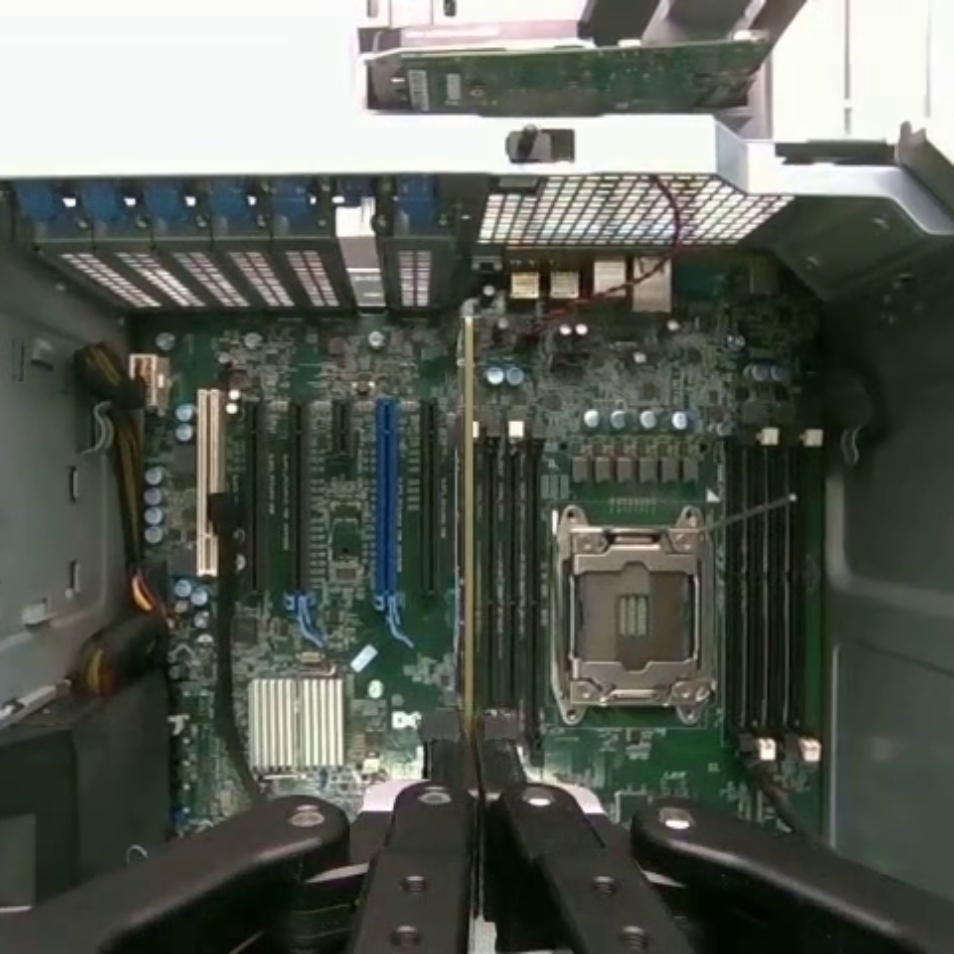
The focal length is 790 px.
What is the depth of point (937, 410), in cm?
29.4
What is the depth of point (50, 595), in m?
0.294
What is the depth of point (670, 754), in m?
0.370
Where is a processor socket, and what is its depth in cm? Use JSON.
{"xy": [631, 644], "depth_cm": 36.7}
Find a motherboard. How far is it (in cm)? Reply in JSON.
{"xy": [613, 587], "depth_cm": 36.7}
